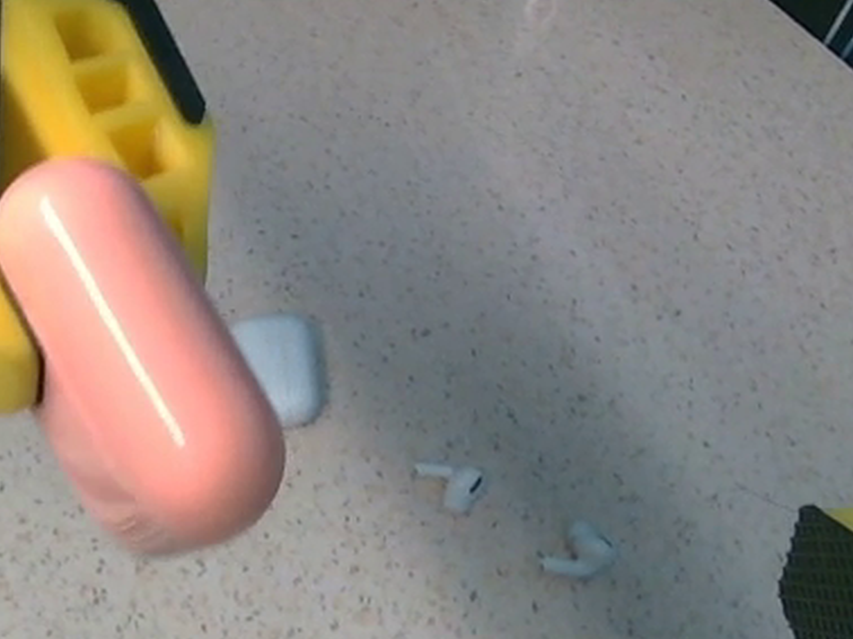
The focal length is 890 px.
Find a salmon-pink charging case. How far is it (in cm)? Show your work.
Pixel: (159, 421)
Edge pixels: (20, 180), (225, 539)
Apparent size = sqrt((225 - 20)^2 + (539 - 180)^2) = 413 px
Actual size: about 5.7 cm
Depth = focal length * actual size / apparent size = 890 * 5.7 / 413 = 12.3 cm
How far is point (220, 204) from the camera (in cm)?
51.8
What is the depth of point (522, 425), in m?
0.433
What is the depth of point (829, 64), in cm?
65.3
